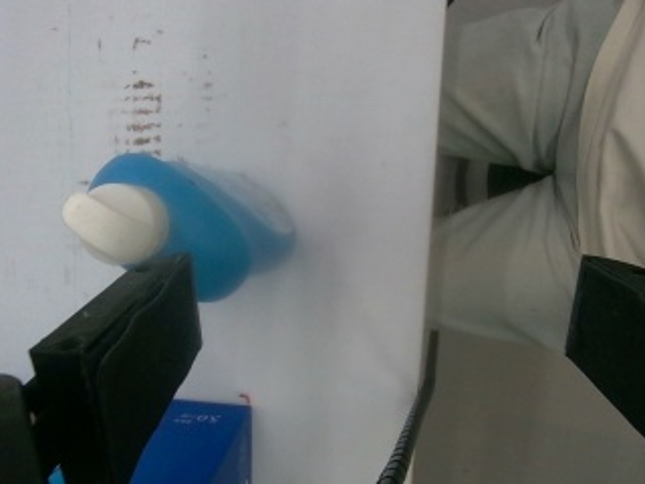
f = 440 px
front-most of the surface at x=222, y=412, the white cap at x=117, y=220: white cap at x=117, y=220
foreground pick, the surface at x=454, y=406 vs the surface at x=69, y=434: surface at x=69, y=434
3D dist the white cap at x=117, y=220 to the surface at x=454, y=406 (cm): 101
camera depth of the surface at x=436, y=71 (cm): 34
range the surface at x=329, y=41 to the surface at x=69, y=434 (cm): 34
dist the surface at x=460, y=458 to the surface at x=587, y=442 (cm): 30
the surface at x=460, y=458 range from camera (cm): 102
